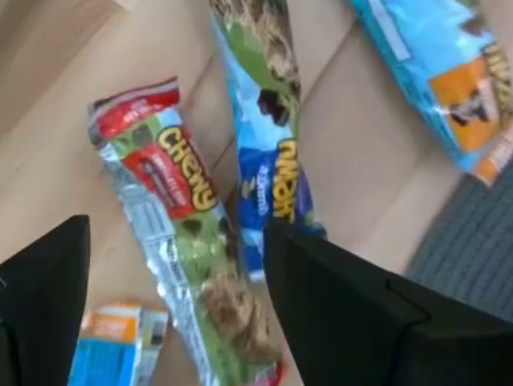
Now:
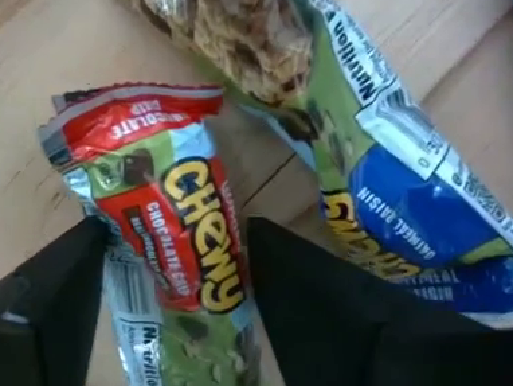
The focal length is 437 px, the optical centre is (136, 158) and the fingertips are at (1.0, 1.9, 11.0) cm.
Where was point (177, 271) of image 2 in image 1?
[176, 191]
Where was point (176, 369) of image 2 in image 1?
[189, 256]
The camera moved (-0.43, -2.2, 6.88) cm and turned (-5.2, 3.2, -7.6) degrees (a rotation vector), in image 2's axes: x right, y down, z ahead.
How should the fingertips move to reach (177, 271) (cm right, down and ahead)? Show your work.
Same point in image 1: (176, 191)
Lens distortion: small
Without the rotation = (176, 191) rotated by (5.2, -3.2, 7.6) degrees = (149, 155)
Shift in y = 155 - 271 = -116 px
Pixels from centre = 155 - 158 = -3 px
Depth = (focal length * move down - pixels from centre * move ahead) / shift = (437 * (-2.2) - (-3) * 6.88) / (-116) = (-961.4 - (-20.64)) / (-116) = -940.76 / (-116) = 8.1 cm
Right of the camera = (x - centre x) * depth / focal length = (177 - 136) * 8.1 / 437 = 0.8 cm
Down from the camera = (y - centre y) * depth / focal length = (271 - 158) * 8.1 / 437 = 2.1 cm
From the fingertips = (right, down, depth) - fingertips = (0.8, 2.1, 8.1) - (1.0, 1.9, 11.0) = (-0.2, 0.2, -2.9) cm
Would closing now pinch that exact spot? maybe
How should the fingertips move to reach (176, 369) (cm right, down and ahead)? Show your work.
Same point in image 1: (189, 256)
Lens distortion: small
Without the rotation = (189, 256) rotated by (5.2, -3.2, 7.6) degrees = (153, 219)
Shift in y = 219 - 369 = -150 px
Pixels from centre = 219 - 158 = 61 px
Depth = (focal length * move down - pixels from centre * move ahead) / shift = (437 * (-2.2) - 61 * 6.88) / (-150) = (-961.4 - 419.68) / (-150) = -1381.08 / (-150) = 9.2 cm
Right of the camera = (x - centre x) * depth / focal length = (176 - 136) * 9.2 / 437 = 0.8 cm
Down from the camera = (y - centre y) * depth / focal length = (369 - 158) * 9.2 / 437 = 4.4 cm
From the fingertips = (right, down, depth) - fingertips = (0.8, 4.4, 9.2) - (1.0, 1.9, 11.0) = (-0.2, 2.5, -1.8) cm
Would closing now pinch that exact spot? no
